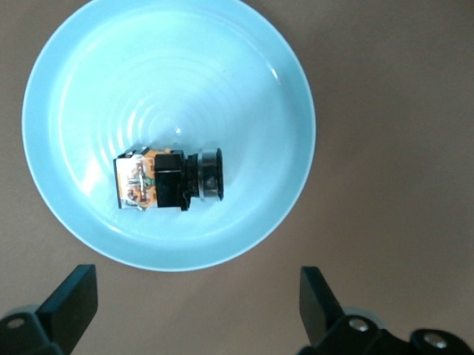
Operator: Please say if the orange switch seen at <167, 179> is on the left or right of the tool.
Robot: left
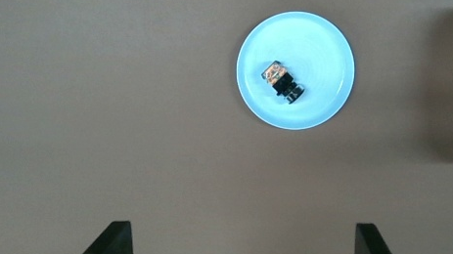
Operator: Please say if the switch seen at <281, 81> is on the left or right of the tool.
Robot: right
